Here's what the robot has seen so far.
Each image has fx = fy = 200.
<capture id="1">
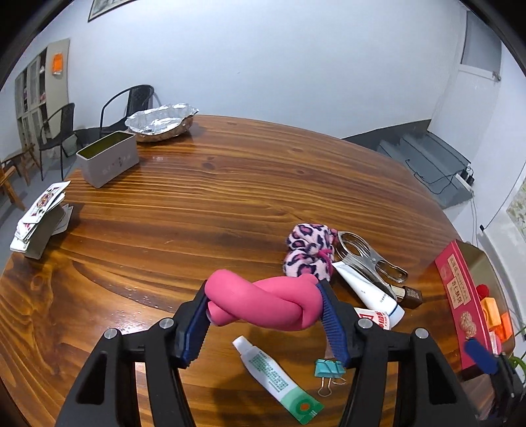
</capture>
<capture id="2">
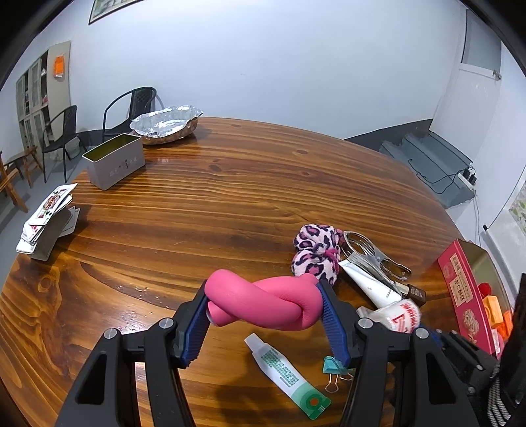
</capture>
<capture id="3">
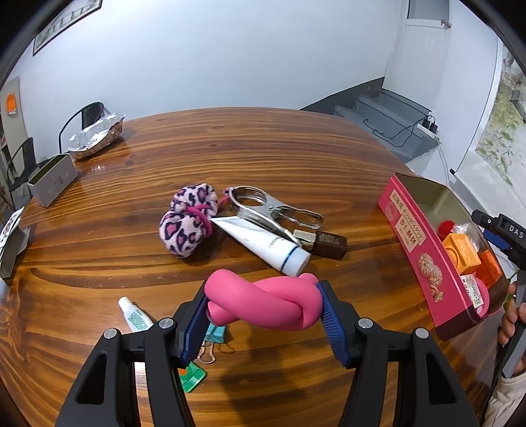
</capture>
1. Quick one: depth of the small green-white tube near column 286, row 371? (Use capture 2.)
5.3 inches
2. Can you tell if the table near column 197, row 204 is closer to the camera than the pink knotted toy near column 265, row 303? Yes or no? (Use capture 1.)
no
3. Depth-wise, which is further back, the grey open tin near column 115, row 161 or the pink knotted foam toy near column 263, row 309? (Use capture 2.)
the grey open tin
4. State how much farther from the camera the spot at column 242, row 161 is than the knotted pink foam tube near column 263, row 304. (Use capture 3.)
9.3 inches
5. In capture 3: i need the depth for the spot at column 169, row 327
2.8 inches
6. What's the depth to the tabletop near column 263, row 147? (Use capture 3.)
14.4 inches
